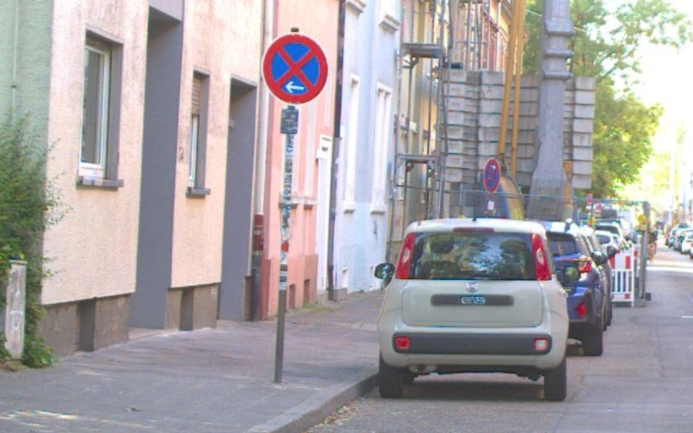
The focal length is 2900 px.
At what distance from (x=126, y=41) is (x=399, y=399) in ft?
14.6

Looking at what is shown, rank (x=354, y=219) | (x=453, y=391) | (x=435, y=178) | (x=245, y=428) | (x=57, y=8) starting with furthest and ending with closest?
(x=435, y=178), (x=354, y=219), (x=453, y=391), (x=57, y=8), (x=245, y=428)

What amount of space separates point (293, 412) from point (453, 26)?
139ft

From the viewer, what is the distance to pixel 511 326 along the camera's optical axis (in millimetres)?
24248

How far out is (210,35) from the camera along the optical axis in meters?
30.5

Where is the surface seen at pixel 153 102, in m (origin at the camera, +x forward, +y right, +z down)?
(27.17, -1.80, -1.05)

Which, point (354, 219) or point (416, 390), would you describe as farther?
point (354, 219)

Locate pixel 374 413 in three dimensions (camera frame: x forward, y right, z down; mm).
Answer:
(22286, 213, 1512)

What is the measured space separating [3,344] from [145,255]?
5.48 m

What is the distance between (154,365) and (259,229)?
487 inches

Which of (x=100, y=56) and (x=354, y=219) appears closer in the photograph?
(x=100, y=56)

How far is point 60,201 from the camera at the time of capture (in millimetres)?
23217

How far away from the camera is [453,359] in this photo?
24.2m

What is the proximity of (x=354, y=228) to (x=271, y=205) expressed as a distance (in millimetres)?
8701

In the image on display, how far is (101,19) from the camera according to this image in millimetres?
24432

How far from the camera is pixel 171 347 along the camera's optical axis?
89.2 ft

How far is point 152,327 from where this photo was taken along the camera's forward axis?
28.0 meters

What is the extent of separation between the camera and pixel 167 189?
30455mm

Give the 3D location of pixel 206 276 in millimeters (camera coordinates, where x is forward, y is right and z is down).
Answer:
(31141, -1498, 642)

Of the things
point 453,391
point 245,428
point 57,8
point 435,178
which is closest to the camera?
point 245,428

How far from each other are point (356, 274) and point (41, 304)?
23.0 m

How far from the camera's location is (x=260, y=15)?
112 feet

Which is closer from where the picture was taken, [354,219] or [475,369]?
[475,369]
